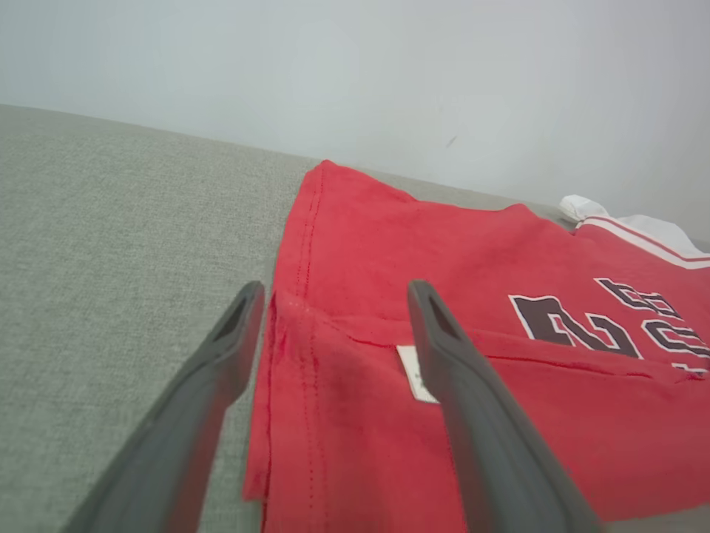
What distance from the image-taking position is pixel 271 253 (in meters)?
0.208

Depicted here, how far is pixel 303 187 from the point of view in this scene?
0.269 metres

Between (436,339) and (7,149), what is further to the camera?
(7,149)

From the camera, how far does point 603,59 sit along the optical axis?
0.478 meters

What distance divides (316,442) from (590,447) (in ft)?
0.414

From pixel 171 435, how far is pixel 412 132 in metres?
0.511

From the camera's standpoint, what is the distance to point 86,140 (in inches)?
10.16

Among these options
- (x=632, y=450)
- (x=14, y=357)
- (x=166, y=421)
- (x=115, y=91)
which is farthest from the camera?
(x=115, y=91)

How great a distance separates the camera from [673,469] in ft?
0.542

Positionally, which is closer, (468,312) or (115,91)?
(468,312)

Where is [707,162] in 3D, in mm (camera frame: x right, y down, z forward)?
(567, -168, 593)

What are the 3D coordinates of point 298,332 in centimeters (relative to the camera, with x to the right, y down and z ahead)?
(-2.6, 3.0, 16.1)

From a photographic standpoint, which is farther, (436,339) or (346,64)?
(346,64)

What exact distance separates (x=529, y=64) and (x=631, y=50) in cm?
13.5

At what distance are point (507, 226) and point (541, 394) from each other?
15.9cm

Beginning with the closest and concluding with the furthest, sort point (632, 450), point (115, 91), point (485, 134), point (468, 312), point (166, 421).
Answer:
point (166, 421)
point (632, 450)
point (468, 312)
point (115, 91)
point (485, 134)

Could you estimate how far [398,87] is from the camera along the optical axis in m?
0.472

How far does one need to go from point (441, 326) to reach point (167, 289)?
13.5cm

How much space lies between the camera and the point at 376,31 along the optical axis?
0.429m

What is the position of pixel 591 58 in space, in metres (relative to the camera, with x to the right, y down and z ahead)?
(0.302, -0.266, 0.476)

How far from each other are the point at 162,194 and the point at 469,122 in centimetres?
42.9

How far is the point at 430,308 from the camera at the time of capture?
0.316ft

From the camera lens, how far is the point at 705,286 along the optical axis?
1.092 feet
